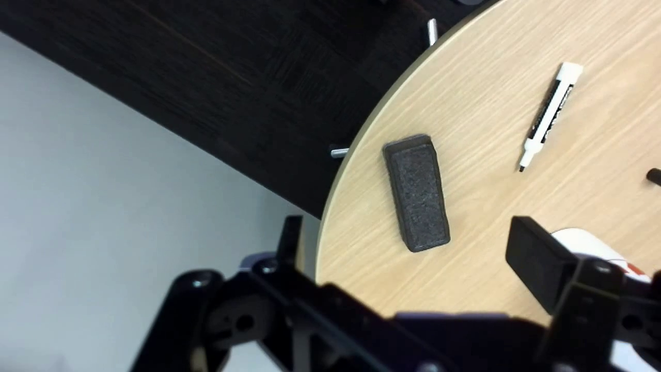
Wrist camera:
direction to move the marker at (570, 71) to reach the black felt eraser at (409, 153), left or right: left
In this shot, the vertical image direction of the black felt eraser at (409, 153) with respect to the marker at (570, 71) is down.
